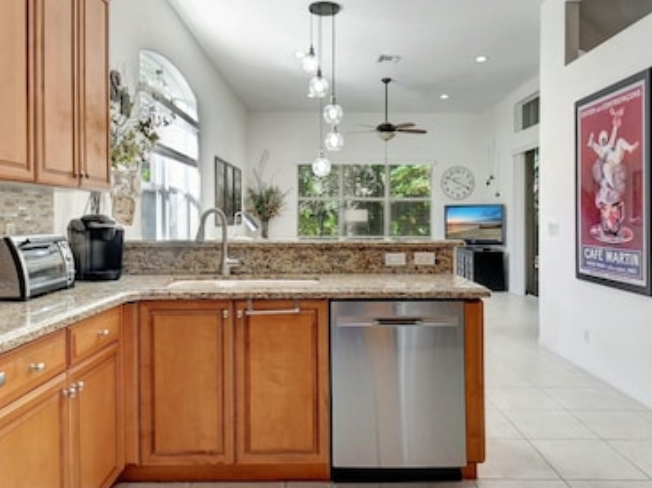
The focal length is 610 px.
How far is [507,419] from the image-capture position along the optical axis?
3.57 metres

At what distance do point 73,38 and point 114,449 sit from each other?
183cm

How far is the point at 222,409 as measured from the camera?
8.93 feet

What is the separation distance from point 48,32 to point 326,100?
23.8 ft

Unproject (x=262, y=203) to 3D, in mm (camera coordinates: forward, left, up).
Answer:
(9575, 988, 636)

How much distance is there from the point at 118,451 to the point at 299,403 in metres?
0.81

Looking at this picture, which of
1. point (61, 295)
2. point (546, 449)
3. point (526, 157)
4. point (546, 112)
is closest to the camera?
point (61, 295)

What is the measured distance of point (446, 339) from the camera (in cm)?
266

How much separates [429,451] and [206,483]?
1.03m

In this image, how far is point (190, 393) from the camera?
8.94ft

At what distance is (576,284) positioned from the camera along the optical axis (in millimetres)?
4767

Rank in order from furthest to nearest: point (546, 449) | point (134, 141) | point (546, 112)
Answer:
point (546, 112), point (134, 141), point (546, 449)

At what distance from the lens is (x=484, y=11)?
18.0 ft

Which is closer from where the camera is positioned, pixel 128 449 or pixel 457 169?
pixel 128 449

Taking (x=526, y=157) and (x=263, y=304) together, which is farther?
(x=526, y=157)

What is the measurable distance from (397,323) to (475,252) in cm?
742

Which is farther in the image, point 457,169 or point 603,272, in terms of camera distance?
point 457,169

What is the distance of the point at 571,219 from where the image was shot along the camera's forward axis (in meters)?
4.86

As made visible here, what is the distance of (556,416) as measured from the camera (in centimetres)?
360

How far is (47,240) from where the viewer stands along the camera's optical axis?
2.64m

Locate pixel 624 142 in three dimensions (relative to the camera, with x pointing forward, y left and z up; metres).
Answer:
(3.96, -2.00, 0.67)

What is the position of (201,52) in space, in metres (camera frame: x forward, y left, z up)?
(6.75, 1.35, 2.10)

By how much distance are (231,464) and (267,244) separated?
119cm
